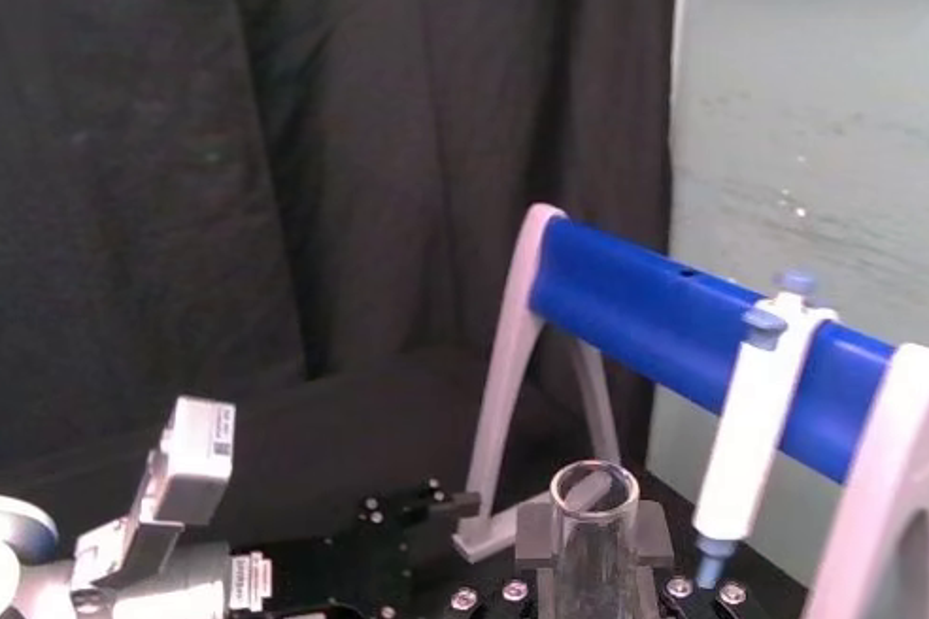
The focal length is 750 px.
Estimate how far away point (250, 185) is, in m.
0.748
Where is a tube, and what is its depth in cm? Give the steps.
Pixel: (595, 493)
Endpoints: (555, 570), (635, 568)
Apparent size = sqrt((635 - 555)^2 + (570 - 568)^2) = 80 px
Physical size: about 1.5 cm
Depth = focal length * physical size / apparent size = 750 * 1.5 / 80 = 14.1 cm
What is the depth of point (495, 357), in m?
0.559
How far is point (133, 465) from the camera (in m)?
0.721
